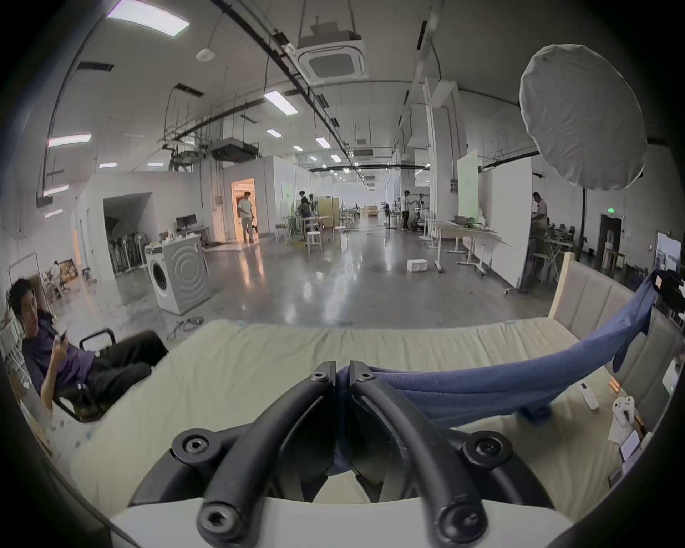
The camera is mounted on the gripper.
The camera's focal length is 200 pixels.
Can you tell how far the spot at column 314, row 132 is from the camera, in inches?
235.2
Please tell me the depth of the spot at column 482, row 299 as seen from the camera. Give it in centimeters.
204.1
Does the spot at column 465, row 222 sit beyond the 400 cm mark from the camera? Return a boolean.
False
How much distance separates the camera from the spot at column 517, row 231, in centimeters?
201.6
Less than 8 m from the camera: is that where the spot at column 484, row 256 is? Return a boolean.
True
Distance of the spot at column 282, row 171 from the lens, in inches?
251.7
